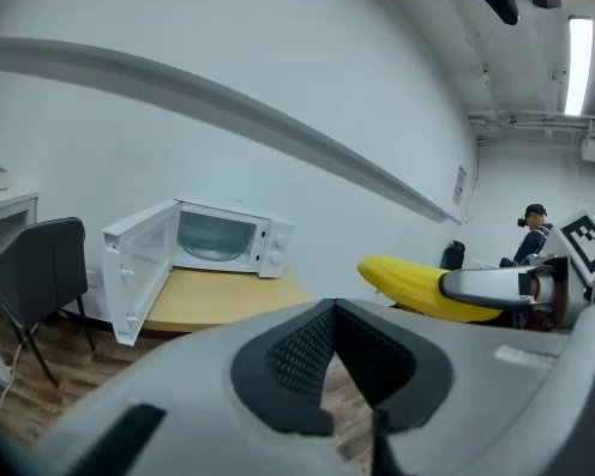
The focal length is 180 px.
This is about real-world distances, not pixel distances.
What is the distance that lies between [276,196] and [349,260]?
852 millimetres

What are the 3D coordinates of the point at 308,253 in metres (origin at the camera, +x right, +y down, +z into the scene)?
(0.080, 0.114, 1.311)

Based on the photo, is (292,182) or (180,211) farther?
(292,182)

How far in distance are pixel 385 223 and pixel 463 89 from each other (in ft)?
7.359

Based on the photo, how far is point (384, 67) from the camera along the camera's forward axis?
2.945 feet

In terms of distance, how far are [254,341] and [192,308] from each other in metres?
0.539

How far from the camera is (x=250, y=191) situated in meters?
1.011

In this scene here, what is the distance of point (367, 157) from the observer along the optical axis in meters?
1.082

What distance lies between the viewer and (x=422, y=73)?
1.054 metres

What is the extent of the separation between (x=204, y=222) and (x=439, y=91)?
2.549 m

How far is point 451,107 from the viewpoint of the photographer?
139.1 cm

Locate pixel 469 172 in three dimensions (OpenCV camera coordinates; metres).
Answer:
(2.833, -1.037, 2.050)

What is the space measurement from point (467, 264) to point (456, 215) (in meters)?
0.986

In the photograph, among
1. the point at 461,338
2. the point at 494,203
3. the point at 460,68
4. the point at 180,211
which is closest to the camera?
the point at 461,338

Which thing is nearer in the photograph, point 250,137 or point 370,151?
point 250,137

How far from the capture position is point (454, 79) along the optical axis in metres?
1.216

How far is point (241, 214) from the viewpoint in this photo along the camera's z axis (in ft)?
2.220

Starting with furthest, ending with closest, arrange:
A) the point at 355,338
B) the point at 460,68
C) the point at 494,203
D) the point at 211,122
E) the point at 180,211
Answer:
the point at 494,203 → the point at 460,68 → the point at 211,122 → the point at 180,211 → the point at 355,338

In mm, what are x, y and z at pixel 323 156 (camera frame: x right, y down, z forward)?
(162, -544, 1117)

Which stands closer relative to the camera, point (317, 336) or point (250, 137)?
point (317, 336)

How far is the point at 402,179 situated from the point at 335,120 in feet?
2.642

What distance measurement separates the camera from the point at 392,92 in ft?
3.273

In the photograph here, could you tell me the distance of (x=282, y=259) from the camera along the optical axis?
0.776m
